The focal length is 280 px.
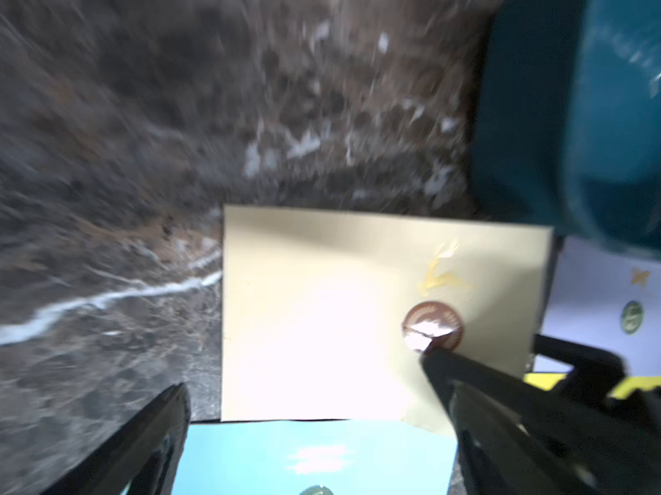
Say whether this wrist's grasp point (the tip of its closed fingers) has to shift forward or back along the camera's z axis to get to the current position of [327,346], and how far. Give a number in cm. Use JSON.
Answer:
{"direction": "forward", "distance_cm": 6.4}

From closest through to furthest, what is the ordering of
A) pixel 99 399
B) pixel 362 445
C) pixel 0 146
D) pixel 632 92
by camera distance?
pixel 0 146 < pixel 99 399 < pixel 362 445 < pixel 632 92

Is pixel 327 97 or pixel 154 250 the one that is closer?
pixel 154 250

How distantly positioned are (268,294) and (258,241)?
2.8cm

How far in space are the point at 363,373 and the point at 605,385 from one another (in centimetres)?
11.7

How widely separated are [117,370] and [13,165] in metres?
0.094

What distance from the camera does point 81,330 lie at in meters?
0.121

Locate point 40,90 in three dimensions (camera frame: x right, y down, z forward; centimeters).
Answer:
(-12.0, -6.1, 10.6)

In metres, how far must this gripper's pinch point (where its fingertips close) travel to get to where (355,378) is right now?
0.076

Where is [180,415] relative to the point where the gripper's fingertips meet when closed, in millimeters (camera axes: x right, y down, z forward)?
(-44, 4, -5)

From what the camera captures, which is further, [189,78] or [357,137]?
[357,137]

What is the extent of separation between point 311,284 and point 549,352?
134 millimetres

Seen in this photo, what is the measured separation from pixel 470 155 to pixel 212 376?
20.0 cm

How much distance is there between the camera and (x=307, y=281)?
153mm

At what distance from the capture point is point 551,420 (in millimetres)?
101

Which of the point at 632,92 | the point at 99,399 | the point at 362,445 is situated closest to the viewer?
the point at 99,399

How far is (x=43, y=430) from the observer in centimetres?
12.1

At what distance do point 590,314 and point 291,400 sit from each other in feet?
0.863

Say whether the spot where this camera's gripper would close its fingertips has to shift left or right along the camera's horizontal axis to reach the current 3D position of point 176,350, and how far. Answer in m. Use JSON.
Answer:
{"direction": "left", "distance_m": 0.072}

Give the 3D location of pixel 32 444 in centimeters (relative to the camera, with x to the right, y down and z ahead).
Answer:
(-13.5, 8.4, 12.0)

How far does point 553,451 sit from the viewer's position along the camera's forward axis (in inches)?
4.18

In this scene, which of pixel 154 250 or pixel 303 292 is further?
pixel 303 292

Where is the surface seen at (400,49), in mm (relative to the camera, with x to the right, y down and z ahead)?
(40, -108, 161)

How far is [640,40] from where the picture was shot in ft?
0.768

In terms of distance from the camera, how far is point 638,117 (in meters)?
0.246

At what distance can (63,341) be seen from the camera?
119 mm

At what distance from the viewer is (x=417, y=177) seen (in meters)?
0.176
